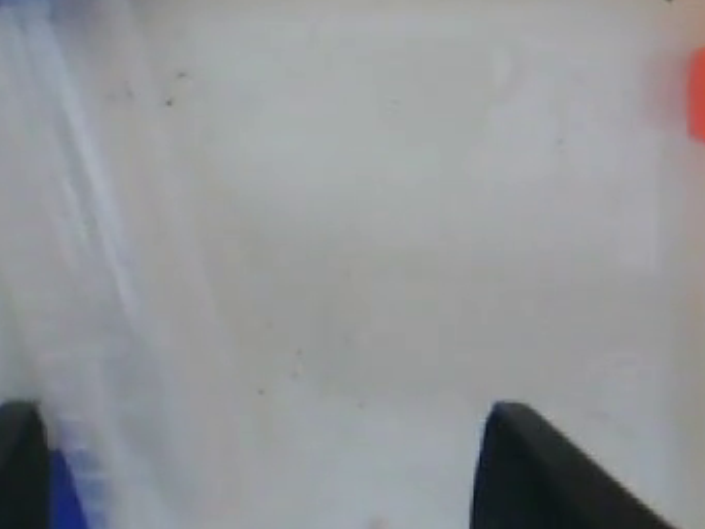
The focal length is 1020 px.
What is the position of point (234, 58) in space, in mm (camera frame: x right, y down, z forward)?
(-19, -33, 160)

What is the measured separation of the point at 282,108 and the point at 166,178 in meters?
0.022

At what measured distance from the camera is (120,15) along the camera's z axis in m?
0.157

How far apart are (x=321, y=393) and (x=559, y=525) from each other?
0.080 m

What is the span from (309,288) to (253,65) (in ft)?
0.122

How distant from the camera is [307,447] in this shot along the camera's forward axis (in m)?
0.172

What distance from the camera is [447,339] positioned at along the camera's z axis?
0.167m

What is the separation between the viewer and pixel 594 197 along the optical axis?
0.161 meters

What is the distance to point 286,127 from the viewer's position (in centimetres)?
16.2

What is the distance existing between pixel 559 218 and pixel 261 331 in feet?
0.168

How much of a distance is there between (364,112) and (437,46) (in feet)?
0.049

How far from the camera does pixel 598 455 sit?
170 millimetres

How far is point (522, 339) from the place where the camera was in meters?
0.167

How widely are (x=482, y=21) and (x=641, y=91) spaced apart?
26mm

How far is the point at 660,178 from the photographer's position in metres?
0.160

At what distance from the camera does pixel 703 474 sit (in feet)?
0.554

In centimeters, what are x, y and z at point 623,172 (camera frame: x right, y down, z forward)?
(4.1, -1.4, 16.0)

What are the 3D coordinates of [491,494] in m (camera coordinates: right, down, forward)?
(0.015, 0.025, 0.113)
